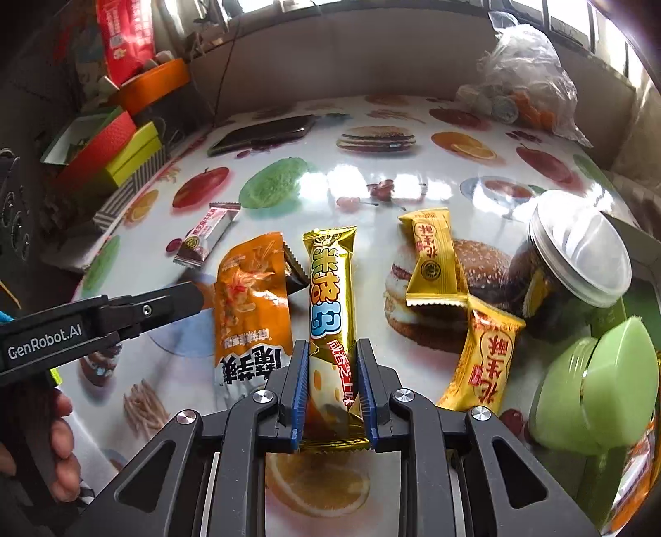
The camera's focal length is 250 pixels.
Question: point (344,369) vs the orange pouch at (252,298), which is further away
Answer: orange pouch at (252,298)

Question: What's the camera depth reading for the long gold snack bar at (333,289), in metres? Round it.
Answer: 0.13

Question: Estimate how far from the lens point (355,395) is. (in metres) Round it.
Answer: 0.10

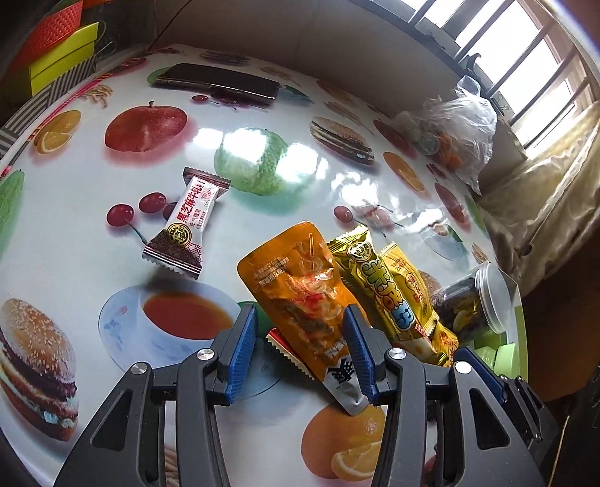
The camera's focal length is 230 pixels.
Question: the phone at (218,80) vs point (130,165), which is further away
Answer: phone at (218,80)

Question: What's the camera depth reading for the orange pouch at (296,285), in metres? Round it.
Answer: 0.12

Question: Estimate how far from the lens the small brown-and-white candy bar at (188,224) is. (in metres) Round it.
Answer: 0.12

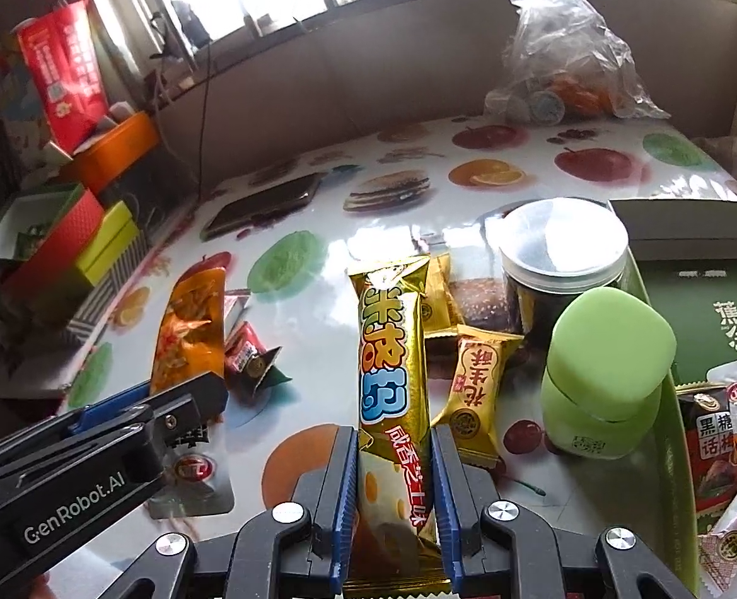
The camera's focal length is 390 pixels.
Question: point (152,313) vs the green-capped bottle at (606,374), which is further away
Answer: point (152,313)

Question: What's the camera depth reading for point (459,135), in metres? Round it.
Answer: 0.47

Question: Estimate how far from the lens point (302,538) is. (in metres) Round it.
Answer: 0.07

